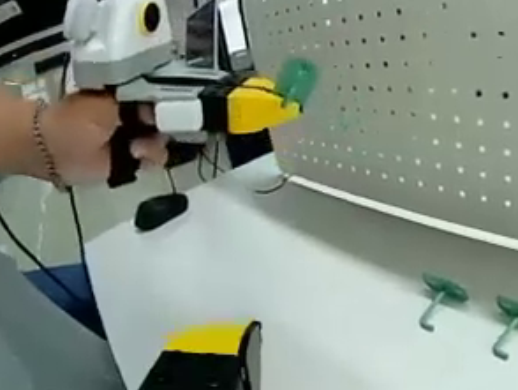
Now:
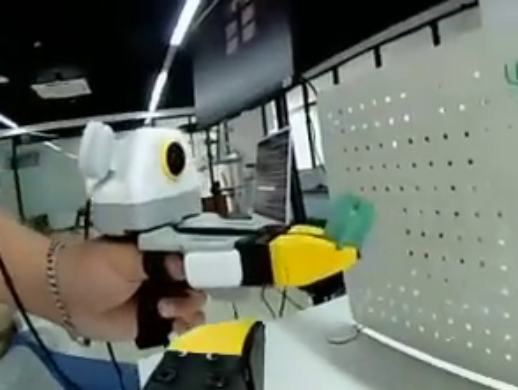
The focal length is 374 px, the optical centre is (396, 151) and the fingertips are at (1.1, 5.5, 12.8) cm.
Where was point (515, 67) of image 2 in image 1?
out of view
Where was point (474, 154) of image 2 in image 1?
[393, 7]
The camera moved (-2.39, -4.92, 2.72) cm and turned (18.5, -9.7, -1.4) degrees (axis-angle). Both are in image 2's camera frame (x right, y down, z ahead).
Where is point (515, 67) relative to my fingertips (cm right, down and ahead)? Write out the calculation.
Same point in image 1: out of view, so can't triangulate
Depth by eye ≈ 30.1 cm
Right of the camera ≈ 10.1 cm
Down from the camera ≈ -7.1 cm
Offset = (right, down, depth) - fingertips = (10.1, -7.1, 30.1) - (1.1, 5.5, 12.8) = (9.0, -12.6, 17.3) cm
Between the fingers? no
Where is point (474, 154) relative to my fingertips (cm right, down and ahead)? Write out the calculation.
Same point in image 1: (393, 7)
Lens distortion: too large to triangulate
Depth by eye ≈ 34.5 cm
Right of the camera = (x - centre x) × depth / focal length = (474 - 396) × 34.5 / 374 = 7.2 cm
Down from the camera = (y - centre y) × depth / focal length = (154 - 151) × 34.5 / 374 = 0.3 cm
Offset = (right, down, depth) - fingertips = (7.2, 0.3, 34.5) - (1.1, 5.5, 12.8) = (6.1, -5.2, 21.7) cm
Between the fingers? no
